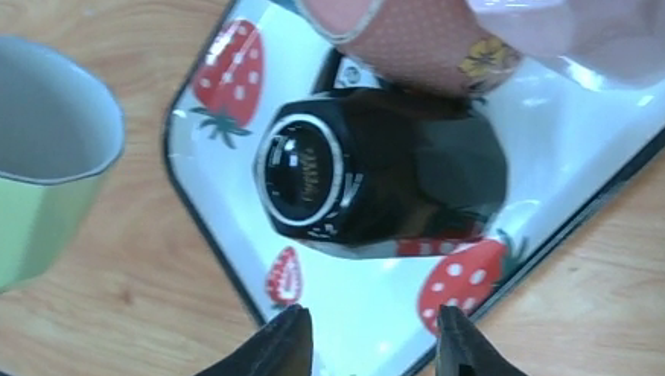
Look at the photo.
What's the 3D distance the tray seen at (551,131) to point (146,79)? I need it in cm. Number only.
34.4
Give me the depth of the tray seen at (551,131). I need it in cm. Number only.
31.8
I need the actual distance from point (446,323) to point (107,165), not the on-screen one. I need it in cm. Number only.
21.6
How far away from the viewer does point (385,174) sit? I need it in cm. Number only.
27.0
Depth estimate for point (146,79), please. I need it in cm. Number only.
54.3
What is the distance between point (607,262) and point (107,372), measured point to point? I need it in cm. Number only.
45.8
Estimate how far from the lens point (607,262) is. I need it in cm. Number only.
30.1
